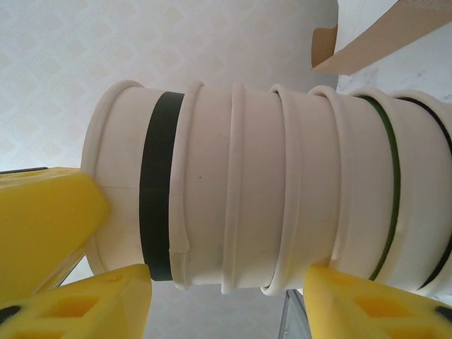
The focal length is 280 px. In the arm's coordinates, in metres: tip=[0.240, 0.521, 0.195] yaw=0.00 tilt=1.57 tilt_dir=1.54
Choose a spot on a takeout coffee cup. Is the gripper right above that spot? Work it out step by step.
Takeout coffee cup: pixel (141, 198)
Going straight down, the gripper lands at: (227, 279)
Error right in the picture ≈ 0.027 m, after correcting for the viewing angle (in raw pixels, the point is left of the landing spot)
Error up in the picture ≈ 0.000 m
Picture right, in the arm's axes = (cos(yaw), sin(yaw)) = (cos(0.00), sin(0.00)) = (1.000, 0.000)
Picture up, in the arm's axes = (-sin(yaw), cos(yaw)) = (0.000, 1.000)
Move = error right × picture right + error up × picture up = 0.027 × (1.000, 0.000) + 0.000 × (0.000, 1.000) = (0.027, 0.000) m
New position = tip + move = (0.240, 0.521) + (0.027, 0.000) = (0.267, 0.521) m
Length of the move = √(0.027² + 0.000²) = 0.027 m
Lined up (within 0.02 m)? 0.027 ≥ 0.02, so no
